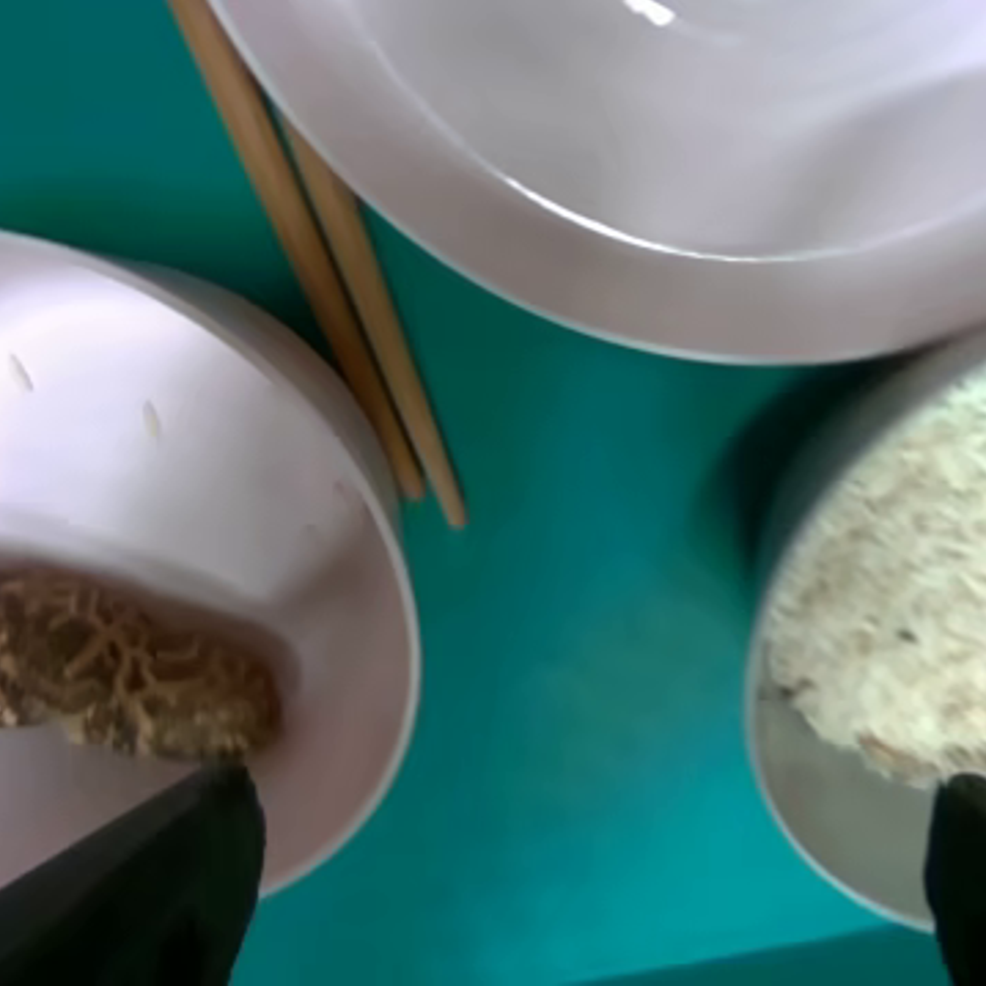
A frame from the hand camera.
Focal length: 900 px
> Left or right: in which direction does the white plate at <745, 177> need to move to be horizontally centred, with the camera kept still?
left
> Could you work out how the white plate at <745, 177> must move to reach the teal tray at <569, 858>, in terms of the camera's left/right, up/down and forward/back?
left: 3.2cm, down: 14.2cm and forward: 6.2cm
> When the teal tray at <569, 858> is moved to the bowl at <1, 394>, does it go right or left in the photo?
left
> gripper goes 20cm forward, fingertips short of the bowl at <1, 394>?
no
